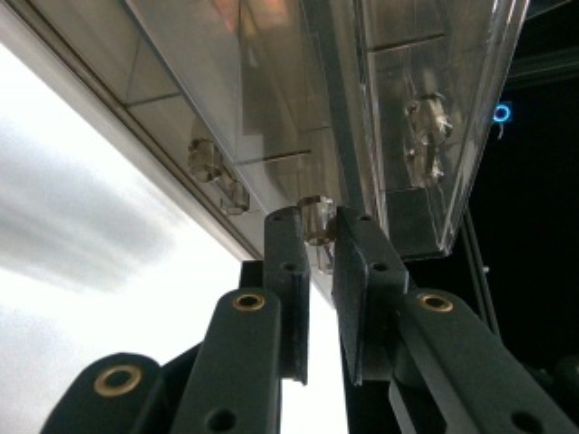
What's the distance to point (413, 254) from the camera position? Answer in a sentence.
The estimated depth of point (413, 254) from the camera is 21.6 centimeters.

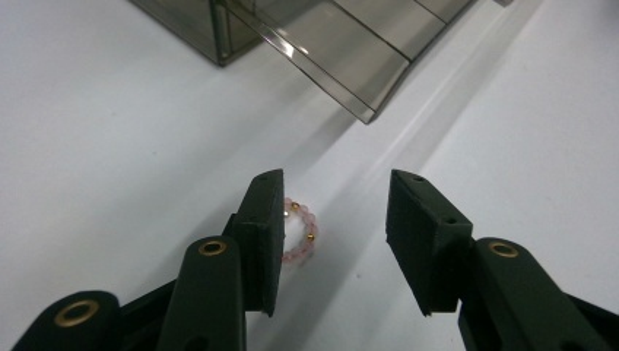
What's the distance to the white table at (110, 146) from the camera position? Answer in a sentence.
The estimated depth of the white table at (110, 146) from the camera is 13.7 centimeters.

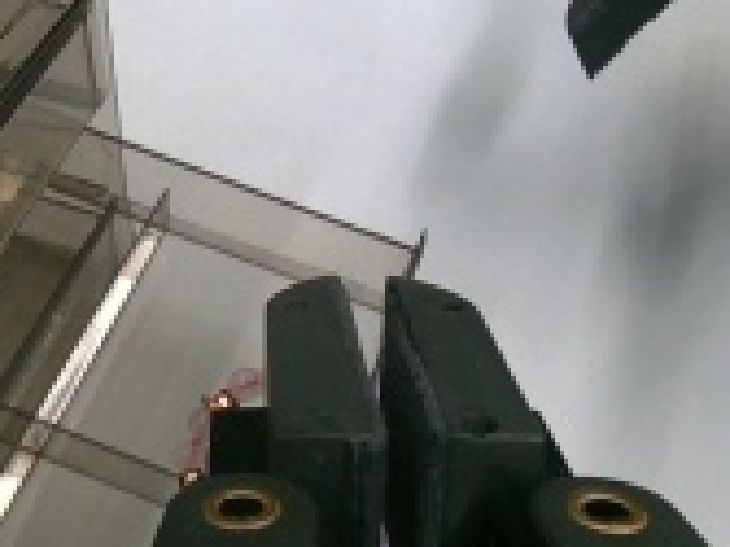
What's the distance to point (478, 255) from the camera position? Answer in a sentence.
The estimated depth of point (478, 255) from the camera is 31.3 centimeters.

